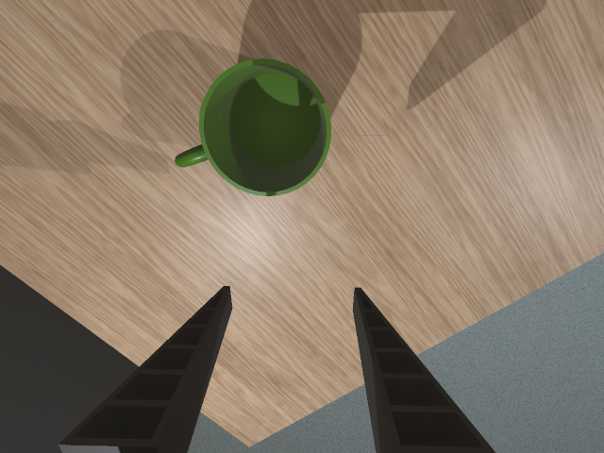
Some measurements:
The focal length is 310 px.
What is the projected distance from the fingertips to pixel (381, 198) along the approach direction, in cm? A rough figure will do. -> About 16 cm
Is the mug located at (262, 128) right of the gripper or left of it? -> Left
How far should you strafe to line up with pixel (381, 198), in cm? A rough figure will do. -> Right 8 cm
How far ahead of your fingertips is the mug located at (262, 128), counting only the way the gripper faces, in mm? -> About 154 mm
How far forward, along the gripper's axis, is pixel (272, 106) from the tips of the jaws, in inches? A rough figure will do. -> About 6 in
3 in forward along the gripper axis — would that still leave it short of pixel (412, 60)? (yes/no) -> Yes
